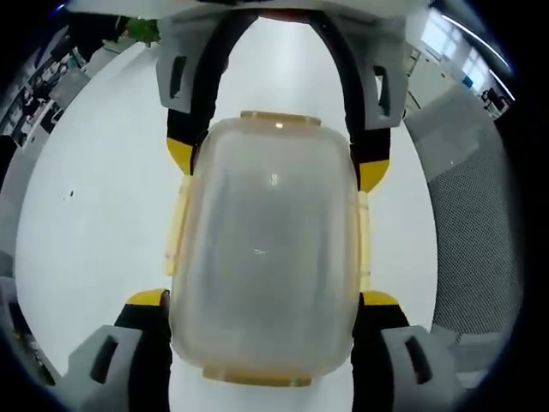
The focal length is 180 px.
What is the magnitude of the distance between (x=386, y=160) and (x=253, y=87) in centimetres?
23.9

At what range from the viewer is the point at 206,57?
0.062m

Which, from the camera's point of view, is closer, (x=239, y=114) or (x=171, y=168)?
(x=171, y=168)

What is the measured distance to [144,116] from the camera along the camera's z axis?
8.77 inches

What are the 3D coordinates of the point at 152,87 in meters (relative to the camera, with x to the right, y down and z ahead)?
(-0.245, -0.248, 0.255)

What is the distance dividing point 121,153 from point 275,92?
256 mm

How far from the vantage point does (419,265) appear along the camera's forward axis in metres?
0.157

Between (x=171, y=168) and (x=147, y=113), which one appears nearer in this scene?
(x=171, y=168)

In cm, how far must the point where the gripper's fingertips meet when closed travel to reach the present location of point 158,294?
7.5

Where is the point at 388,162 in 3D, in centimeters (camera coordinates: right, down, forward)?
(7.4, -2.8, 9.4)

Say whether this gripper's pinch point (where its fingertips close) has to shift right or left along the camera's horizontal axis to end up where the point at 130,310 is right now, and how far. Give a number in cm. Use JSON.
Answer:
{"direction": "left", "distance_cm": 6.8}

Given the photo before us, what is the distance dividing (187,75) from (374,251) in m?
0.211

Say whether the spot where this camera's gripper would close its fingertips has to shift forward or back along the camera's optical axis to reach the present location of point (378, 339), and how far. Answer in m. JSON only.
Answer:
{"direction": "back", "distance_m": 0.072}

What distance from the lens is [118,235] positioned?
0.158m

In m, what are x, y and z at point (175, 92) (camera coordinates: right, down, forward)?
(-0.054, -0.065, 0.077)

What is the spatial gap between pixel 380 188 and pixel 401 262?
0.300 ft

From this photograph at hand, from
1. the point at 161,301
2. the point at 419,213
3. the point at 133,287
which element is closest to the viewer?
the point at 161,301

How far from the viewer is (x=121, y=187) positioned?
178 millimetres

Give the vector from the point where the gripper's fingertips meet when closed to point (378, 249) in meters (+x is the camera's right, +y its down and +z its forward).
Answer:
(0.117, -0.007, 0.040)

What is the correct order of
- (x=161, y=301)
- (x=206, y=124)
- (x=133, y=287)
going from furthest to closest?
1. (x=133, y=287)
2. (x=206, y=124)
3. (x=161, y=301)

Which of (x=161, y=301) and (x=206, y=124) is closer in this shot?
(x=161, y=301)

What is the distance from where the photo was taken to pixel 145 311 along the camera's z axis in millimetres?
63

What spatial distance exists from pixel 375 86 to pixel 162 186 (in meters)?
0.212

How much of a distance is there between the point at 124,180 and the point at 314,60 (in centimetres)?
42.3

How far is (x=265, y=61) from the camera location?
28.0 centimetres

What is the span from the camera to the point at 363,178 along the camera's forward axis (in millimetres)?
108

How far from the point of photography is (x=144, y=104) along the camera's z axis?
235mm
